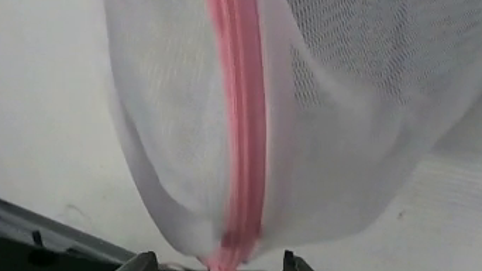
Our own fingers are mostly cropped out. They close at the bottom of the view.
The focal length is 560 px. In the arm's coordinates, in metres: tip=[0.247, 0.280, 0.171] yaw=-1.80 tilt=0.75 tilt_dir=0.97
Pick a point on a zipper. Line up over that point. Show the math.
Zipper: at (238, 76)
Going straight down, the gripper lands at: (238, 252)
Error right in the picture ≈ 0.003 m
Error up in the picture ≈ 0.053 m
Picture right, in the arm's axes = (cos(yaw), sin(yaw)) = (cos(-1.80), sin(-1.80)) = (-0.227, -0.974)
Picture up, in the arm's axes = (-sin(yaw), cos(yaw)) = (0.974, -0.227)
Move = error right · picture right + error up · picture up = 0.003 · (-0.227, -0.974) + 0.053 · (0.974, -0.227) = (0.051, -0.015) m
Target = tip + move = (0.247, 0.280) + (0.051, -0.015) = (0.298, 0.265) m
Length of the move = √(0.051² + (-0.015)²) = 0.053 m
Lined up before the move (within 0.02 m)? 0.053 ≥ 0.02, so no
